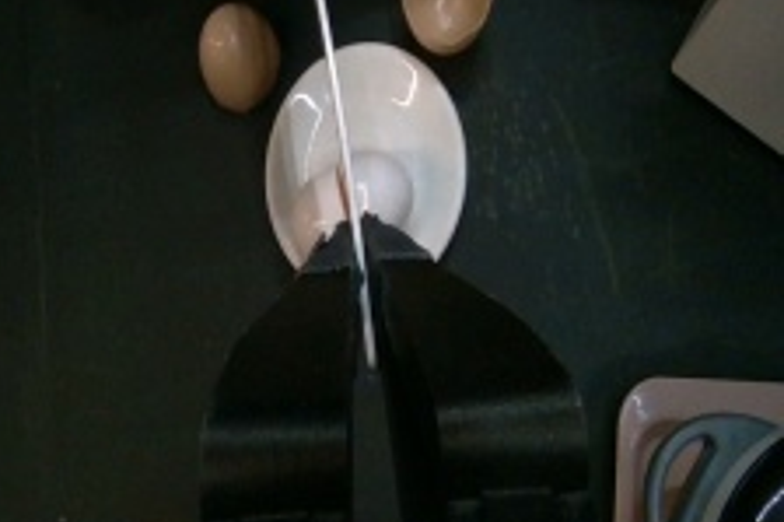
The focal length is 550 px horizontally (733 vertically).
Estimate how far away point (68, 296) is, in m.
0.30
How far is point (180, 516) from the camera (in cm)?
26.4
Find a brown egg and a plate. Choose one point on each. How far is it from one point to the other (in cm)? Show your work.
Brown egg: pixel (239, 50), depth ≈ 28.6 cm
Plate: pixel (393, 103), depth ≈ 28.3 cm
Offset in the image plane ≈ 8.2 cm
Depth offset = 28.6 - 28.3 = 0.3 cm
Distance = √(offset in the image plane² + depth offset²) = √(8.2² + 0.3²) = 8.2 cm
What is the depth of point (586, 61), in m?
0.28
